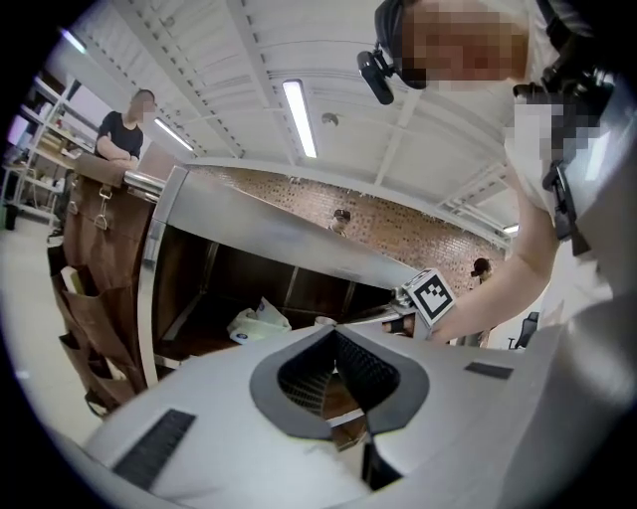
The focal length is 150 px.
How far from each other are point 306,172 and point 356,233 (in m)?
1.38

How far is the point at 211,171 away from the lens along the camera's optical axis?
103.37 inches

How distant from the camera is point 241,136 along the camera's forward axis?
2.07 m

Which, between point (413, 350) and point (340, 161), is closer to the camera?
point (413, 350)

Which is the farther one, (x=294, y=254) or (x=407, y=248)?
(x=407, y=248)

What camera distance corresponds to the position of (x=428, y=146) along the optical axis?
1.36 meters

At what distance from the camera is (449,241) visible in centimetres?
216.4

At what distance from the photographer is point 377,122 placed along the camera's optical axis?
127.3 centimetres

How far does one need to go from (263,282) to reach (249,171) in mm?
2870

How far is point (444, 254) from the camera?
2145 millimetres

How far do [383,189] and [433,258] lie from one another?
4.713 feet

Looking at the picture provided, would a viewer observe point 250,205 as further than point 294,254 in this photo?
No

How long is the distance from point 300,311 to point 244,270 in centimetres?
31.1

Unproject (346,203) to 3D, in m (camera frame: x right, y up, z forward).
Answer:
(0.389, 0.833, 2.386)

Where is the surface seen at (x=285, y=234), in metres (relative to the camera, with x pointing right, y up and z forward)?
(-0.058, 0.030, 0.224)

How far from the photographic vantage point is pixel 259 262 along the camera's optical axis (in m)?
0.59

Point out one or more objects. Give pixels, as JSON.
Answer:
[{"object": "brown fabric hanger", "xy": [90, 287]}, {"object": "bystander", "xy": [124, 124]}]

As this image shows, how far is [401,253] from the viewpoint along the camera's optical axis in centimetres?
222.4
